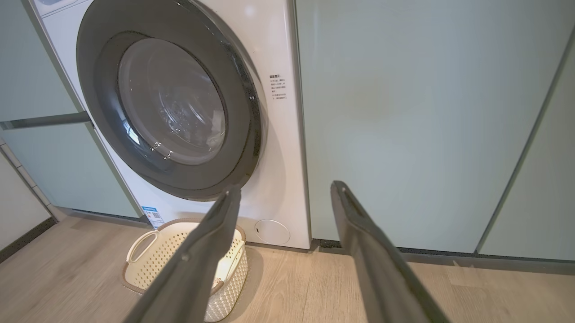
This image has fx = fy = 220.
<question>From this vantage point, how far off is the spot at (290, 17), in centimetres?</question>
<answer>36.3</answer>
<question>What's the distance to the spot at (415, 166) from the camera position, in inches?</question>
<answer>18.0</answer>
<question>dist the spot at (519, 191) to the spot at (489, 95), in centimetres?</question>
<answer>24.0</answer>
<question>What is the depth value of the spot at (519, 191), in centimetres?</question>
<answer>44.1</answer>
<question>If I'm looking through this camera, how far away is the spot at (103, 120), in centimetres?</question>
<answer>55.2</answer>
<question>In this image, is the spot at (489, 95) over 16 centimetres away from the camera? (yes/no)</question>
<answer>Yes</answer>
